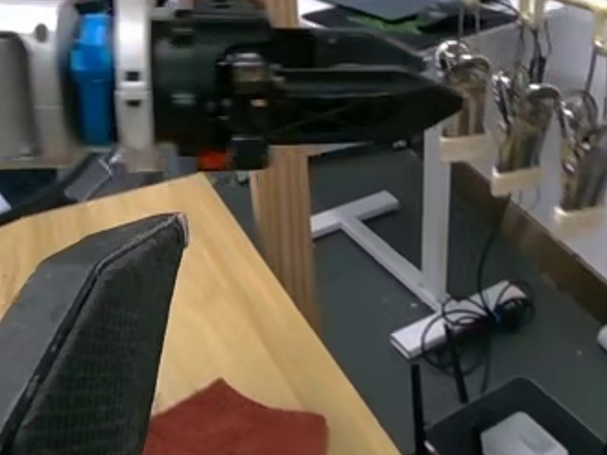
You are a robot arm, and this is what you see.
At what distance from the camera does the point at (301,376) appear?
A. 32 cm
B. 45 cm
B.
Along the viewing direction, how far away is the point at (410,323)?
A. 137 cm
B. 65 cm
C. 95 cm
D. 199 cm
A.
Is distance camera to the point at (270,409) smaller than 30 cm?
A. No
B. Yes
A.
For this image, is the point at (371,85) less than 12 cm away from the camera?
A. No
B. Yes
A.
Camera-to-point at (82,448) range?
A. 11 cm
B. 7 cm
B.
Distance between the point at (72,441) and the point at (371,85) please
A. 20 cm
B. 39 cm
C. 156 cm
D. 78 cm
A.
